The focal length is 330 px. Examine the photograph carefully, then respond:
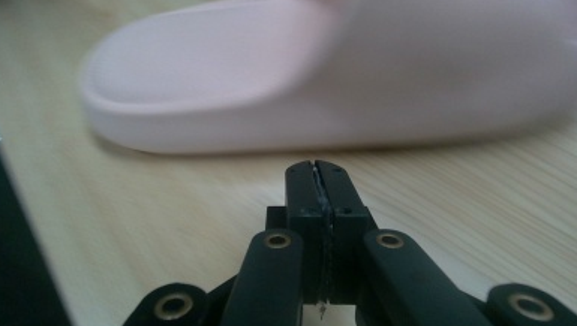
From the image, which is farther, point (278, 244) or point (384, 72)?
point (384, 72)

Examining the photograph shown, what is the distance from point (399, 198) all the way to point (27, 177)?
0.177 meters

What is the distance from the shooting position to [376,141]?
0.454ft

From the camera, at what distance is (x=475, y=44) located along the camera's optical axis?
4.39 inches

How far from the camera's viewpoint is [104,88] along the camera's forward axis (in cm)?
15.5

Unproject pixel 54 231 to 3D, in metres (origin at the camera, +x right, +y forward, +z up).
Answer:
(-0.103, 0.141, -0.030)

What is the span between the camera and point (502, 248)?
0.117m

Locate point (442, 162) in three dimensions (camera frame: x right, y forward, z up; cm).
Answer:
(6.6, 13.9, 0.0)

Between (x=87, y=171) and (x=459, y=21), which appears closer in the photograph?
(x=459, y=21)

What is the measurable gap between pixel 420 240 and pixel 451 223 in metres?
0.014

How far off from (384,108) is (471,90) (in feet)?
0.105

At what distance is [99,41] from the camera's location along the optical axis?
223mm

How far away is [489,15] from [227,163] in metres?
0.115

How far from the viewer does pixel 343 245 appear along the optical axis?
7.5 centimetres

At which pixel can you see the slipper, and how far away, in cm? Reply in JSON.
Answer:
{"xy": [327, 80], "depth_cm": 12.1}

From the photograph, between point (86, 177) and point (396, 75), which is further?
point (86, 177)

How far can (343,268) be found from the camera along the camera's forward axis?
7.5 cm

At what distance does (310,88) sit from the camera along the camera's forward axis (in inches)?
4.88
